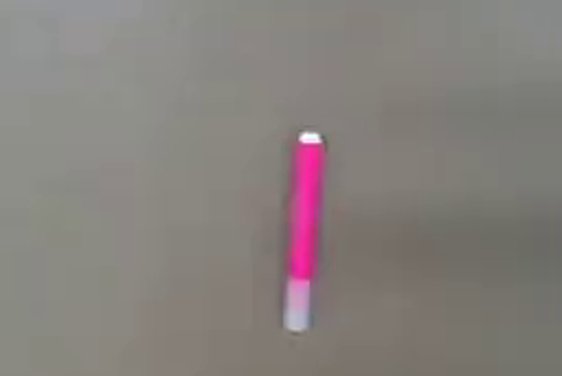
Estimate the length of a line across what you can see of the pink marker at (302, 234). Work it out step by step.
Physical span ≈ 13.3 cm
Endpoints: (296, 330), (310, 133)
Span in the image = √((310 - 296)² + (330 - 133)²) = 197 px
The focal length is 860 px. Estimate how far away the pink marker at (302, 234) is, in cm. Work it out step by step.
Depth = focal length · physical span / span in the image = 860 · 13.3 / 197 = 58.1 cm
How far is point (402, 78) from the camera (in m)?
0.551
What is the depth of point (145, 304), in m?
0.578
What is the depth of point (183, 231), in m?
0.570
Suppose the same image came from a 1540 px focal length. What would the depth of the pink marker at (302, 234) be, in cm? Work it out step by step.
Depth = focal length · physical span / span in the image = 1540 · 13.3 / 197 = 104.0 cm
